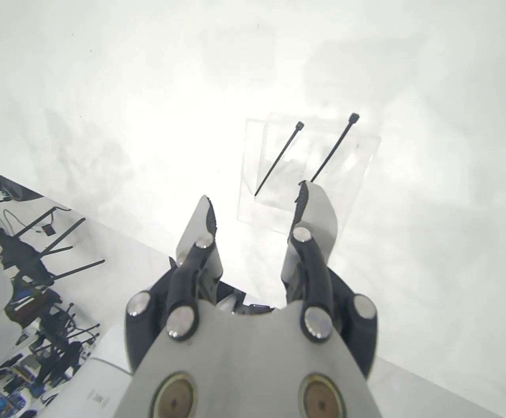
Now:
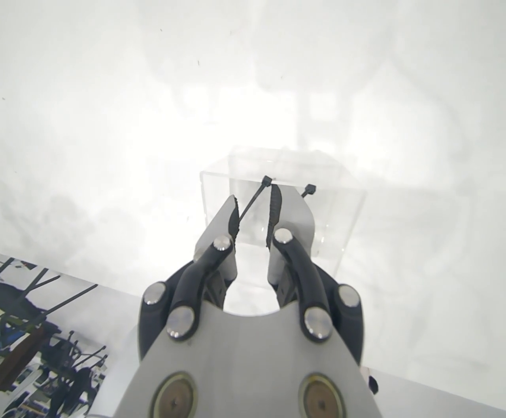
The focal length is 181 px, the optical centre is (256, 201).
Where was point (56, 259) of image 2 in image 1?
[91, 205]
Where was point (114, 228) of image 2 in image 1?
[151, 176]
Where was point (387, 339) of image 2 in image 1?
[388, 315]
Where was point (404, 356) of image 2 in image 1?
[403, 339]
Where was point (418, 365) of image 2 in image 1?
[417, 351]
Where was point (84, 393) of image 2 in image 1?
[70, 368]
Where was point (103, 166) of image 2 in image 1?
[158, 114]
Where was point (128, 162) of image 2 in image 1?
[180, 112]
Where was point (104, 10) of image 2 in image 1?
out of view
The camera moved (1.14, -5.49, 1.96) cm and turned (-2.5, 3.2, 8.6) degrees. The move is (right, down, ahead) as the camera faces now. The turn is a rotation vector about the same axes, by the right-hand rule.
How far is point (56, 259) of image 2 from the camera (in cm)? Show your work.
In image 1: (91, 205)
Lens distortion: too large to triangulate
Estimated depth ≈ 28.6 cm
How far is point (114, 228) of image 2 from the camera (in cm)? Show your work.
In image 1: (151, 176)
Lens distortion: small
Corrected for the turn = (151, 176) rotated by (2.5, -3.2, -8.6) degrees = (133, 184)
Disparity in y = 184 − 228 = -44 px
Pixels from centre = 184 − 201 = -17 px
Depth = (focal length × move down − pixels from centre × move ahead) ÷ disparity = (181 × (-5.49) − (-17) × 1.96) ÷ (-44) = (-993.69 − (-33.32)) ÷ (-44) = -960.37 ÷ (-44) = 21.8 cm
